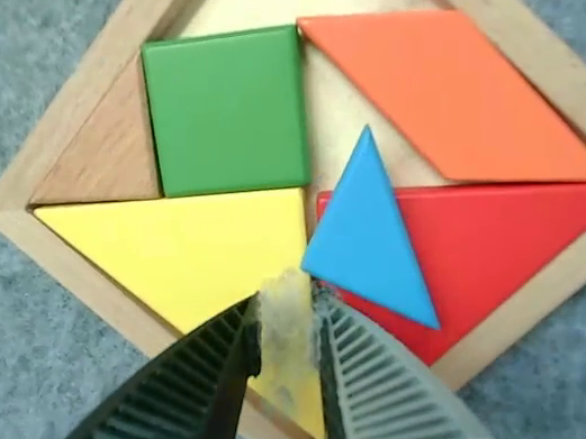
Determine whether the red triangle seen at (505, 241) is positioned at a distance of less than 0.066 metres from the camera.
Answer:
Nope
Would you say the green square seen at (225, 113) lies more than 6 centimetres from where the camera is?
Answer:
Yep
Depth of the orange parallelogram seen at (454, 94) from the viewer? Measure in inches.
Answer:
4 inches
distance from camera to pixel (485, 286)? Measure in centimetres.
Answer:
12 centimetres
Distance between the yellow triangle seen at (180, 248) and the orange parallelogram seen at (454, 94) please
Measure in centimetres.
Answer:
7 centimetres
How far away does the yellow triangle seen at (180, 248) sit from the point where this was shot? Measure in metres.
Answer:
0.13 metres
